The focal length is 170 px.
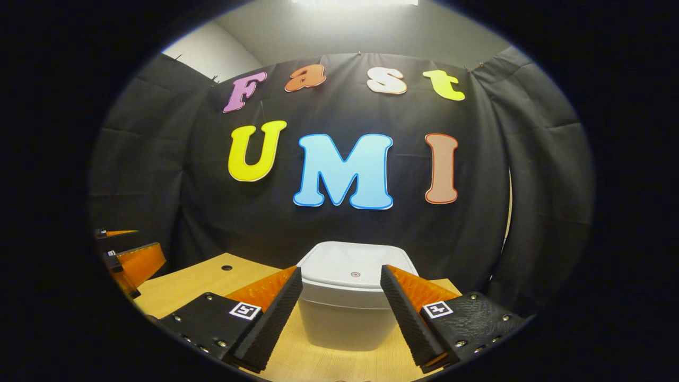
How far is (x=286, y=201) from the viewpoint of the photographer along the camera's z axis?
0.63 metres

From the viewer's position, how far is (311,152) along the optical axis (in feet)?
1.97

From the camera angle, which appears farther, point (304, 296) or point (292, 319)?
point (292, 319)

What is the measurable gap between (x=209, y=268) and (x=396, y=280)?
804 mm

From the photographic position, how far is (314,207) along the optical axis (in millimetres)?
609

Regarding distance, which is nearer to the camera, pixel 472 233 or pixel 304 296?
pixel 304 296

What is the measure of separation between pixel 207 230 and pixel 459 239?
47.79 inches

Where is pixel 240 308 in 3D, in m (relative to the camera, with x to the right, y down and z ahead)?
(-0.054, 0.068, 0.059)

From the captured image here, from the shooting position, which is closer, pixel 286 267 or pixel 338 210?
pixel 338 210

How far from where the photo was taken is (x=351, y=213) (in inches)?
23.39

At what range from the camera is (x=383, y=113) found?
0.59 m

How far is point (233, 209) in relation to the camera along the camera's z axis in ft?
2.18

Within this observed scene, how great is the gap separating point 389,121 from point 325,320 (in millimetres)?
707

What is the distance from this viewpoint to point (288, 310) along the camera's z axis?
9.3 cm

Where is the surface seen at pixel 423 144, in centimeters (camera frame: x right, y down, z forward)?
(31.0, -22.0, 56.7)

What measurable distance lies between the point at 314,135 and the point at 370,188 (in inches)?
12.01

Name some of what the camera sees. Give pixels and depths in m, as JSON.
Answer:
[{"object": "white desktop bin", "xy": [347, 297], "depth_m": 0.194}, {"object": "wooden table", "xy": [212, 278], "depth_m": 0.448}]

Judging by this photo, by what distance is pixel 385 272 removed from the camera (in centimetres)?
13.7
